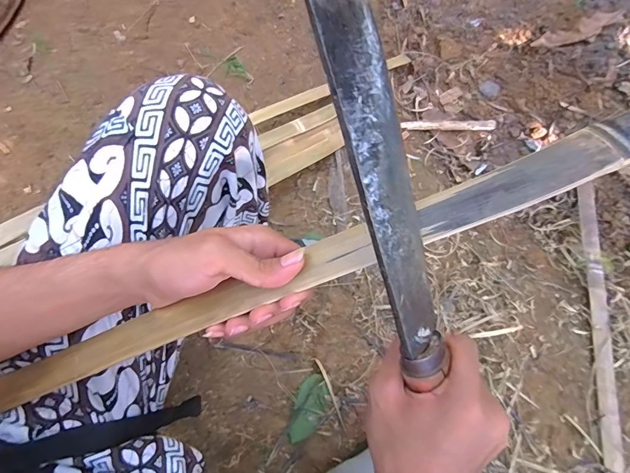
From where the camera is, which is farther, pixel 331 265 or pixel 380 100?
pixel 331 265

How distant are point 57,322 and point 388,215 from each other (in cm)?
25.7

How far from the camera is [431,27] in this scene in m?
1.06

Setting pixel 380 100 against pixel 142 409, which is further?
pixel 142 409

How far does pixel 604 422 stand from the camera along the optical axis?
2.397 ft

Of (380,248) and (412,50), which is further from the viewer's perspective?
(412,50)

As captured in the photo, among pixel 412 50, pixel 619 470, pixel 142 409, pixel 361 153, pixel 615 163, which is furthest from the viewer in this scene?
pixel 412 50

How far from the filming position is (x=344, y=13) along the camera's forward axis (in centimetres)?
16.8

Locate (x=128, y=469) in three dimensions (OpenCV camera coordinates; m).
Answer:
(-0.169, 0.210, 0.350)

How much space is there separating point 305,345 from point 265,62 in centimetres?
65.0

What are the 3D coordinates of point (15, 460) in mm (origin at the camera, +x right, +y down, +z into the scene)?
(-248, 186, 323)

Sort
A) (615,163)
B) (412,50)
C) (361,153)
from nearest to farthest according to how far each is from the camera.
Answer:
(361,153)
(615,163)
(412,50)

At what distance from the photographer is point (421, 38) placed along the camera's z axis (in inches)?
41.16

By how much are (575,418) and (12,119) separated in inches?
54.41

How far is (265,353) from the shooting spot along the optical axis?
2.471 ft

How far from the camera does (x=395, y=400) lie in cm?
25.1

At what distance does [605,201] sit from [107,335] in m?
1.04

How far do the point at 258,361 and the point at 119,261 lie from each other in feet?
1.74

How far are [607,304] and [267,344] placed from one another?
0.70 meters

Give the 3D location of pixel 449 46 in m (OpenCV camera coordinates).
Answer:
(0.357, -0.504, 1.031)

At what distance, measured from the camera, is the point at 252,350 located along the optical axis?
0.75 m

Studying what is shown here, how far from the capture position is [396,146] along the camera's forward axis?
0.20 meters

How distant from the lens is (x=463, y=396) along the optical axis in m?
0.23
